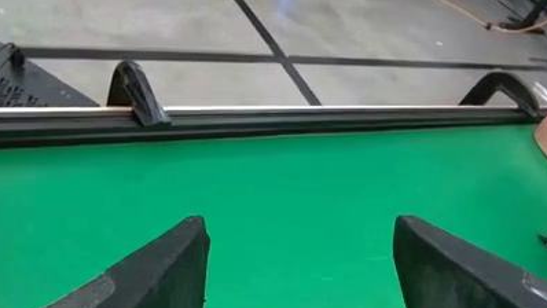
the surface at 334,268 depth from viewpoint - 31 cm
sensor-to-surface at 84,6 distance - 118 cm
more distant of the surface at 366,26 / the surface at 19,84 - the surface at 366,26
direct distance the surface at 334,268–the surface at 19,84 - 47 cm
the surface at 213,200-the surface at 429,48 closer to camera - the surface at 213,200
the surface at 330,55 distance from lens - 153 cm
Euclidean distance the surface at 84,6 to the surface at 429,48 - 141 cm
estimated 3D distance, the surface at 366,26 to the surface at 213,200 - 168 cm
